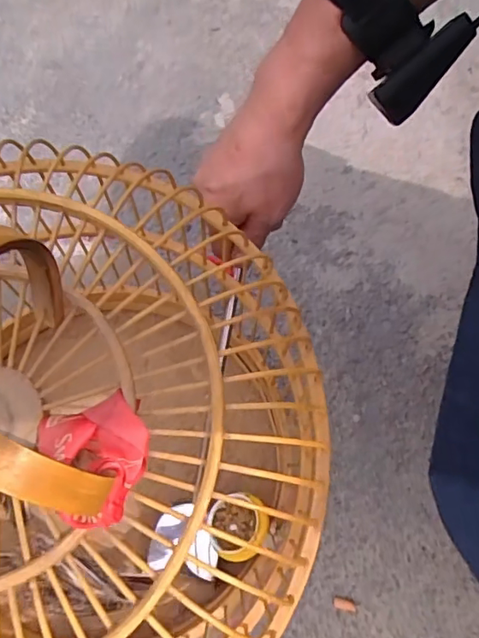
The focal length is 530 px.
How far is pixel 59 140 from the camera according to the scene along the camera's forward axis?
70.3 cm

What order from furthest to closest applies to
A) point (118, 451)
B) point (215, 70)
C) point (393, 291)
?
point (215, 70) → point (393, 291) → point (118, 451)

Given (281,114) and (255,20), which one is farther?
(255,20)

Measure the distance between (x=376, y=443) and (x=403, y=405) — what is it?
52 mm

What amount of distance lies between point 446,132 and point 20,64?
1.975 feet

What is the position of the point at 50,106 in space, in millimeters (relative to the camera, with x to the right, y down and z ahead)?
(-257, -289, 720)

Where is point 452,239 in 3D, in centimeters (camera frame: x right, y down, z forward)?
(26.4, -9.9, 66.0)

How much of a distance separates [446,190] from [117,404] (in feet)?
1.976

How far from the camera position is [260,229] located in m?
0.393

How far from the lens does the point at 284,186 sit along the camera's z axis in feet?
1.192

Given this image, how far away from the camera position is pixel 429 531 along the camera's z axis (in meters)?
0.529

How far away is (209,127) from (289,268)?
0.770 feet

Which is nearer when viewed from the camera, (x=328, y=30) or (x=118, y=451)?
(x=118, y=451)

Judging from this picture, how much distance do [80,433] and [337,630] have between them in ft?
1.331

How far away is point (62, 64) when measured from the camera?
753 mm

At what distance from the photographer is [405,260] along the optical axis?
64.0cm

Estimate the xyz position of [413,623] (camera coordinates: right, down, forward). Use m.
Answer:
(0.167, 0.292, 0.508)

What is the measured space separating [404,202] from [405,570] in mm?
427

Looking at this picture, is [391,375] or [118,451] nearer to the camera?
[118,451]

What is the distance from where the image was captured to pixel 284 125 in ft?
1.110

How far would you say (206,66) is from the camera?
0.757 m

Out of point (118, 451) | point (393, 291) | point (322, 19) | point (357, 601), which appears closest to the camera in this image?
point (118, 451)

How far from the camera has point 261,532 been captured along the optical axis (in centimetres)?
43.4
